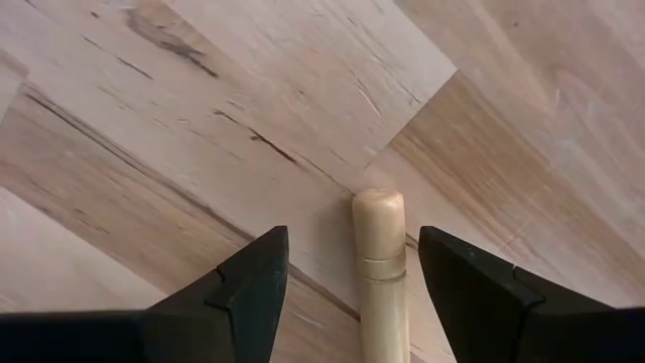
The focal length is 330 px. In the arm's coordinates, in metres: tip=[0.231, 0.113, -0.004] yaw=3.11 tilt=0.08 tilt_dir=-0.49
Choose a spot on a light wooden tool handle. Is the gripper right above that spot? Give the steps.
Light wooden tool handle: at (380, 264)
Going straight down, the gripper lands at: (360, 237)
Gap right in the image ≈ 0.006 m
Gap up in the image ≈ -0.008 m
Image right, in the arm's axes = (cos(yaw), sin(yaw)) = (cos(3.11), sin(3.11)) = (-1.000, 0.032)
Image up, in the arm's axes = (-sin(yaw), cos(yaw)) = (-0.032, -1.000)
Move = gap right × image right + gap up × image up = 0.006 × (-1.000, 0.032) + (-0.008) × (-0.032, -1.000) = (-0.006, 0.008) m
Target = tip + move = (0.231, 0.113) + (-0.006, 0.008) = (0.225, 0.121) m
Length of the move = √((-0.006)² + 0.008²) = 0.010 m
Lined up (within 0.02 m)? 0.010 < 0.02, so yes
